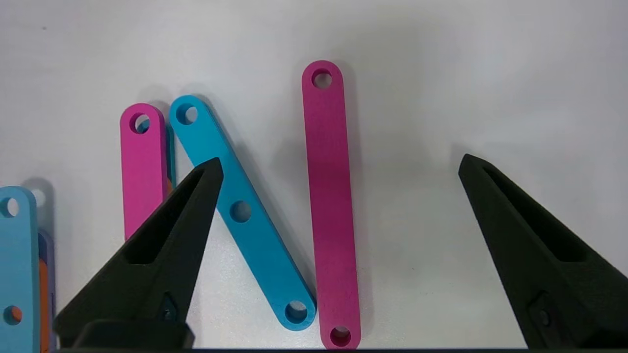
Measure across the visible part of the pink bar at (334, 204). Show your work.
Real size ≈ 1.8 cm
Edge pixels: (311, 206), (352, 203)
Size in the image = √((352 − 311)² + (206 − 203)²) = 41 px
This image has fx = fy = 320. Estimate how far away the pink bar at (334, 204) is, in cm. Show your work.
Depth = focal length × real size / size in the image = 320 × 1.8 / 41 = 14.0 cm
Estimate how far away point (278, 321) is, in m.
0.147
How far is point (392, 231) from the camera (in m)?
0.142
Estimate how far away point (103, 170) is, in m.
0.155
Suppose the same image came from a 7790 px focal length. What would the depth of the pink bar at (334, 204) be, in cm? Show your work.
Depth = focal length × real size / size in the image = 7790 × 1.8 / 41 = 342.0 cm
